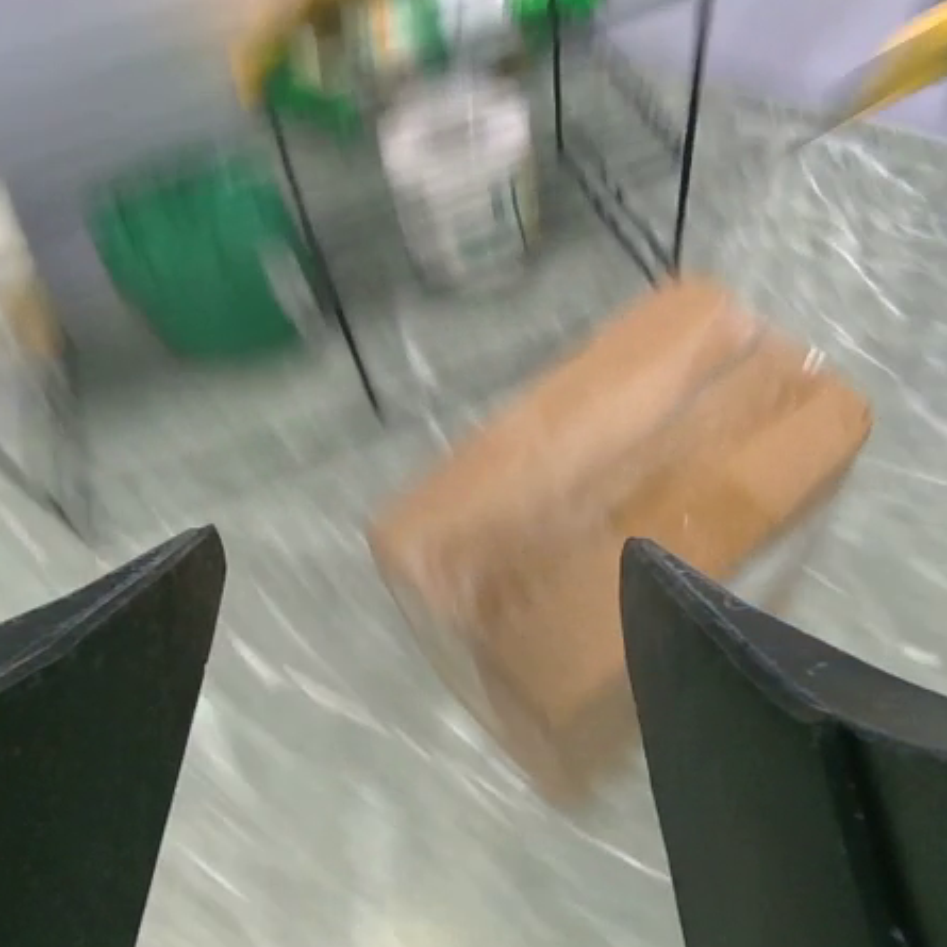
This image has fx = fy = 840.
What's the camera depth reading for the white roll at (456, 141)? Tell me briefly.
From the lens, the white roll at (456, 141) is about 54.7 centimeters away.
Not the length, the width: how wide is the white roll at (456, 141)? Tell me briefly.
The white roll at (456, 141) is approximately 9.3 centimeters in width.
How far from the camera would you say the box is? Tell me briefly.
The box appears at a camera distance of 30.2 centimeters.
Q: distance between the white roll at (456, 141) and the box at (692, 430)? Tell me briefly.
The 3D distance between the white roll at (456, 141) and the box at (692, 430) comes to 32.6 centimeters.
